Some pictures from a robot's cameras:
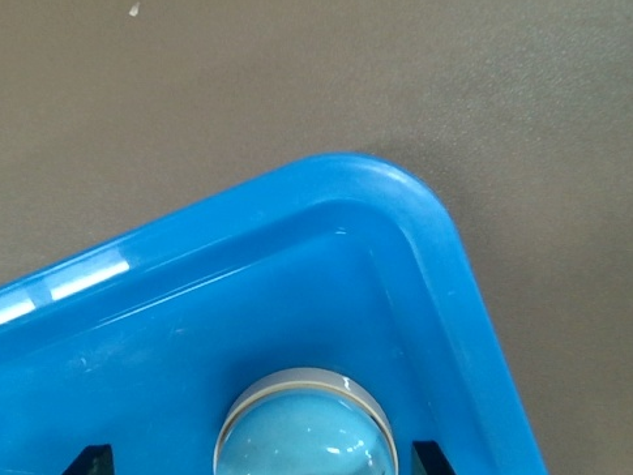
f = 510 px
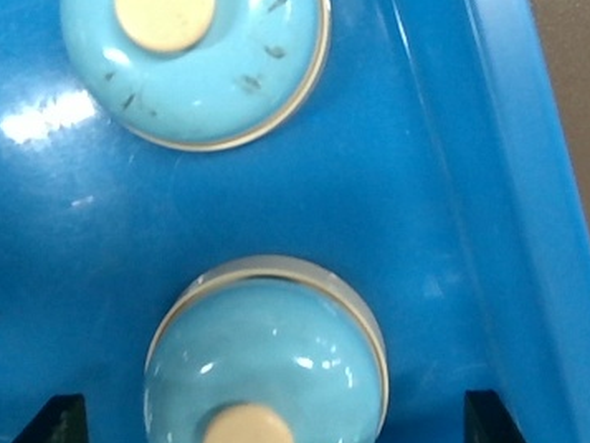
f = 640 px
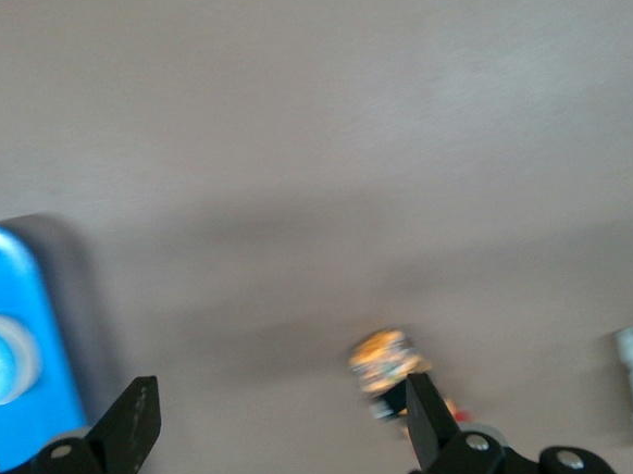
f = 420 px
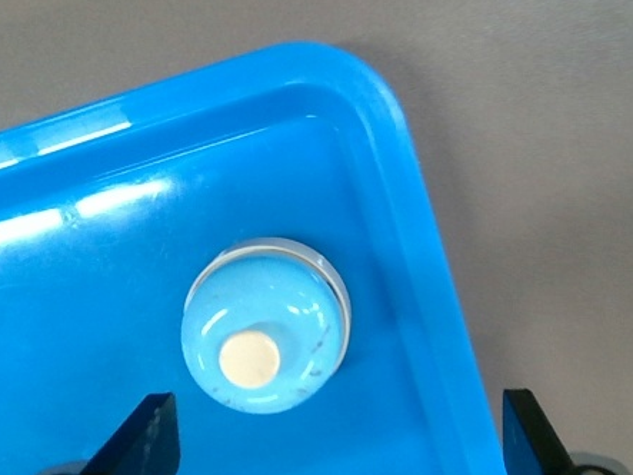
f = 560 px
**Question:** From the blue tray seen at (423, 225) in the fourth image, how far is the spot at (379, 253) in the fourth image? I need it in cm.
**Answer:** ~3.5 centimeters

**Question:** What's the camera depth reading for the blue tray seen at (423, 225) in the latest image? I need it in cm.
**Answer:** ~19.0 centimeters

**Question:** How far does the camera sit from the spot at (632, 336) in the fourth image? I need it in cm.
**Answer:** ~22.1 centimeters

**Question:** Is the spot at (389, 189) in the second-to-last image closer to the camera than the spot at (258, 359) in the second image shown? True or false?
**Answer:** false

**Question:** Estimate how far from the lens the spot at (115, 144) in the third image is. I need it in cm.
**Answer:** ~27.2 centimeters

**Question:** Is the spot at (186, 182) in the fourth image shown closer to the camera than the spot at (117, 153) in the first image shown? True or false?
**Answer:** false

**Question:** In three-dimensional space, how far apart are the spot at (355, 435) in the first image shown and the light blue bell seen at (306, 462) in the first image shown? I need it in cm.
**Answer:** ~1.8 centimeters

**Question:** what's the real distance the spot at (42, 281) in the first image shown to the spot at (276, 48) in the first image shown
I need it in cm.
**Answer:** ~10.9 centimeters

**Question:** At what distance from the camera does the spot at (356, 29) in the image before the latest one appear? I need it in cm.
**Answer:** ~25.0 centimeters

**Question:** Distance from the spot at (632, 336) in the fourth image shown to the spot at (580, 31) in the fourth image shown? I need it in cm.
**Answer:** ~12.7 centimeters

